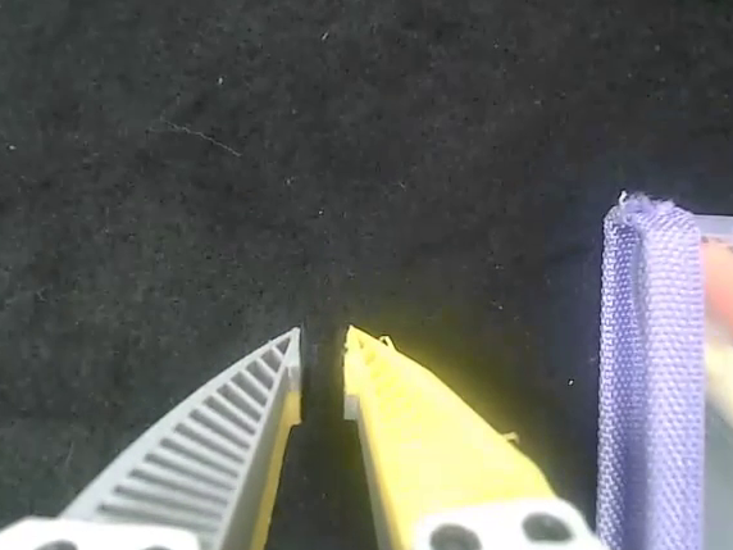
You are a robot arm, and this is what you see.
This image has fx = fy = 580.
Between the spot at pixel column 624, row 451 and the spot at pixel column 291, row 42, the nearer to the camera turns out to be the spot at pixel column 624, row 451.
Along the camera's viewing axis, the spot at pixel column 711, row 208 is 14.9 cm out.
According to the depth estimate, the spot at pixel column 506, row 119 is 15.4 cm from the camera.
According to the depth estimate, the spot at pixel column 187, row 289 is 15.8 cm from the camera.
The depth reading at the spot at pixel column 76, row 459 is 15.8 cm.
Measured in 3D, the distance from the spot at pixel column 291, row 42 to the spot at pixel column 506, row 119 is 6.2 cm.
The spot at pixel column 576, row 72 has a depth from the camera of 15.3 cm.
